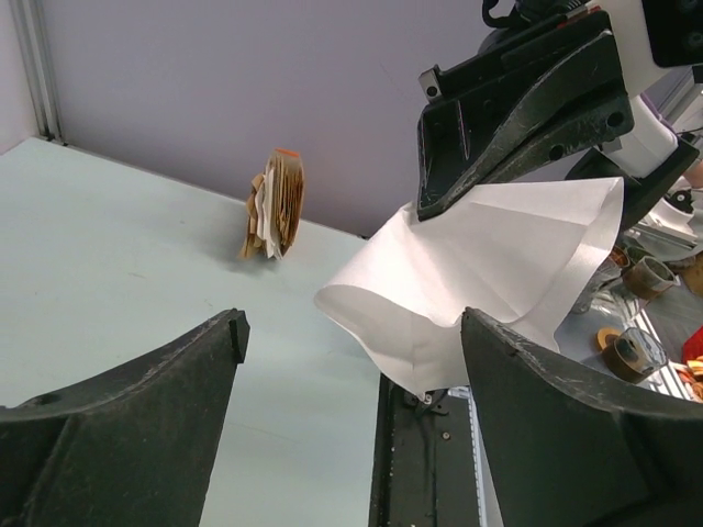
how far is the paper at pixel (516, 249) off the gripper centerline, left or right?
Right 62 mm
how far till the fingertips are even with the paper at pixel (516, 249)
24 mm
